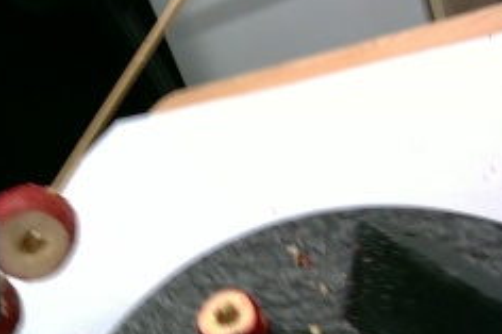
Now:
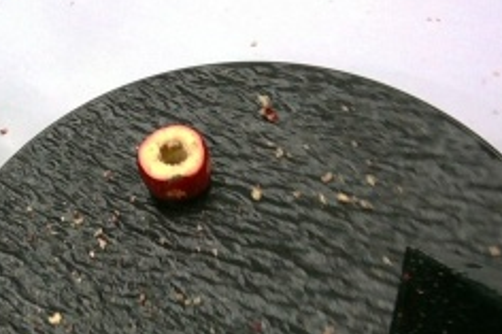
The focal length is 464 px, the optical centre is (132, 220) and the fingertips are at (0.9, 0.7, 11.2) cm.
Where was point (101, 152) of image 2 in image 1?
out of view
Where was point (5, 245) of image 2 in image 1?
out of view
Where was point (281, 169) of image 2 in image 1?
[330, 301]
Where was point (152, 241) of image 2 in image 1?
out of view
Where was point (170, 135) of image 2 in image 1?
[220, 301]
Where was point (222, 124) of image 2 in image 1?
[264, 279]
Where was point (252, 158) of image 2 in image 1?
[300, 300]
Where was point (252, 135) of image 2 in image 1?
[293, 281]
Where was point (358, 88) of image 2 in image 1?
[369, 215]
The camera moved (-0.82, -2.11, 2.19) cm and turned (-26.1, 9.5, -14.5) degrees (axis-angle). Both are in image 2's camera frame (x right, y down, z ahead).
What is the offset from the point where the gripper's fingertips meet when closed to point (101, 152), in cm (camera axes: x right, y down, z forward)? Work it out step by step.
Same point in image 1: out of view, so can't triangulate
Depth ≈ 20.7 cm
Right of the camera = (x − centre x) × depth ÷ focal length = (101 − 132) × 20.7 ÷ 464 = -1.4 cm
Down from the camera = (y − centre y) × depth ÷ focal length = (152 − 220) × 20.7 ÷ 464 = -3.0 cm
Offset = (right, down, depth) − fingertips = (-1.4, -3.0, 20.7) − (0.9, 0.7, 11.2) = (-2.3, -3.7, 9.5) cm
Would the fingertips close on that exact spot? no
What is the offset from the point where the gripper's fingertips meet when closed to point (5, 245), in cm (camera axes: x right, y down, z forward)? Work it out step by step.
Same point in image 1: out of view, so can't triangulate
Depth ≈ 19.0 cm
Right of the camera = (x − centre x) × depth ÷ focal length = (5 − 132) × 19.0 ÷ 464 = -5.2 cm
Down from the camera = (y − centre y) × depth ÷ focal length = (245 − 220) × 19.0 ÷ 464 = 1.0 cm
Offset = (right, down, depth) − fingertips = (-5.2, 1.0, 19.0) − (0.9, 0.7, 11.2) = (-6.1, 0.3, 7.8) cm
Would the fingertips close on that exact spot? no
